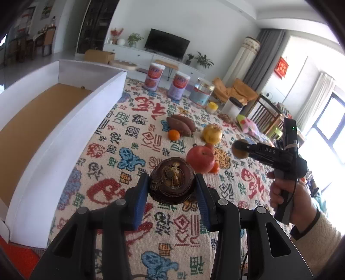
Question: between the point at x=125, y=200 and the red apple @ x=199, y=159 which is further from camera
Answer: the red apple @ x=199, y=159

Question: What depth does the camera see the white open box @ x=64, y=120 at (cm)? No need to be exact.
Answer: roughly 15cm

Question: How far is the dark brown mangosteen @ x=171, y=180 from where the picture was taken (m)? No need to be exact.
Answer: roughly 0.11m

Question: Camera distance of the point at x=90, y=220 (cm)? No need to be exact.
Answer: roughly 6cm

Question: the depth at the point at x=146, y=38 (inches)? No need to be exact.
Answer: roughly 85in

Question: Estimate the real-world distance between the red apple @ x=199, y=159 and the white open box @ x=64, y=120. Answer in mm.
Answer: roughly 259mm

